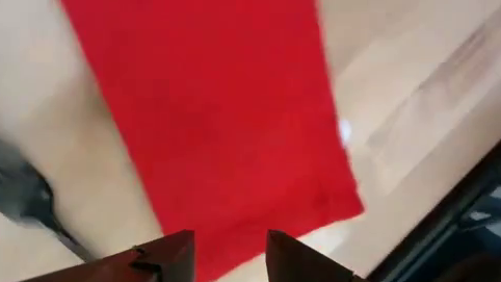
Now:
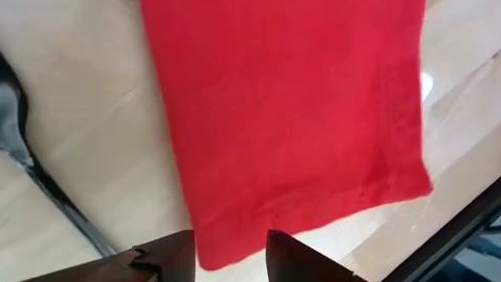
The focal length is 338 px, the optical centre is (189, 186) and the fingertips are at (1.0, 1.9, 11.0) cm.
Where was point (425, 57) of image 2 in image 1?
[346, 107]
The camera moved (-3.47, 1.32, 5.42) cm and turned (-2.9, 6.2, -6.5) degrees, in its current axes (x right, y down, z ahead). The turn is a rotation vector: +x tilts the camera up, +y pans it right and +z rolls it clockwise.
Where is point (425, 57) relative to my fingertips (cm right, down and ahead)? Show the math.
Match in image 1: (346, 107)
Lens distortion: small
Without the rotation = (346, 107) rotated by (2.9, -6.2, 6.5) degrees = (314, 108)
Disparity in x = 314 - 425 = -111 px
Pixels from centre = 314 - 189 = 125 px
Depth = (focal length * move right - pixels from centre * move ahead) / disparity = (338 * (-3.47) - 125 * 5.42) / (-111) = (-1172.86 - 677.5) / (-111) = -1850.36 / (-111) = 16.7 cm
Right of the camera ~ 11.9 cm
Down from the camera ~ -6.5 cm
From the fingertips = (right, down, depth) - fingertips = (11.9, -6.5, 16.7) - (1.0, 1.9, 11.0) = (10.9, -8.4, 5.7) cm
If I closed now, would that point be between the fingertips? no
